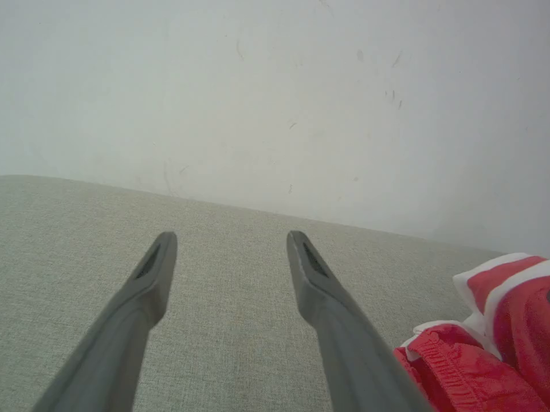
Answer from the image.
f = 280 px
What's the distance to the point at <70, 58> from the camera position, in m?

0.475

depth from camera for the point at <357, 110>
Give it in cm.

54.3

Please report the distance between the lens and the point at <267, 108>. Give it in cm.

53.5

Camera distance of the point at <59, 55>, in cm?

47.2

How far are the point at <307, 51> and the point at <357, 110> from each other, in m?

0.138

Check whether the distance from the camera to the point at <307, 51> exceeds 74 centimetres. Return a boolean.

false

